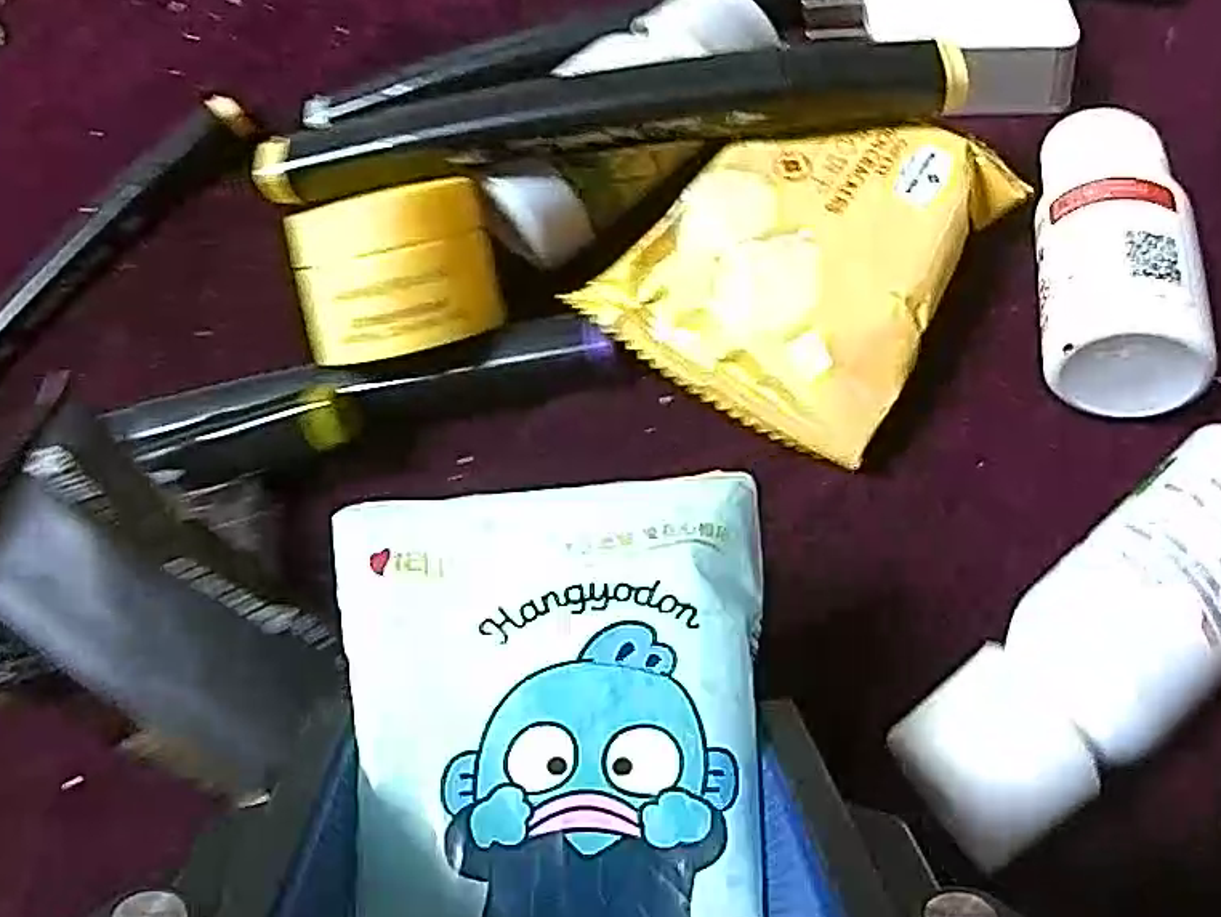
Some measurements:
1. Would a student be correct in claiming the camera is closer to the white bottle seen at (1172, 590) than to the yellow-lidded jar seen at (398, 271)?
Yes.
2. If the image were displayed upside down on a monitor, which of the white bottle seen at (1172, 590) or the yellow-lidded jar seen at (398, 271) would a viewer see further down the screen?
The yellow-lidded jar.
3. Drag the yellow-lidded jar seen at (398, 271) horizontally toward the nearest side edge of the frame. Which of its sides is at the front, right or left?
Left.
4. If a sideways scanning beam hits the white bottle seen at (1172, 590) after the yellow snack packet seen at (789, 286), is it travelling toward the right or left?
Right.
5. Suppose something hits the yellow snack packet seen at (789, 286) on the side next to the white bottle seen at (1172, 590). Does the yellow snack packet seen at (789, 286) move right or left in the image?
Left.
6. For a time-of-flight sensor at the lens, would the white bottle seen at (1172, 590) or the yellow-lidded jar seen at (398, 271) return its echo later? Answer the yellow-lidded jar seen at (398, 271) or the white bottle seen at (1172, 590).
The yellow-lidded jar.
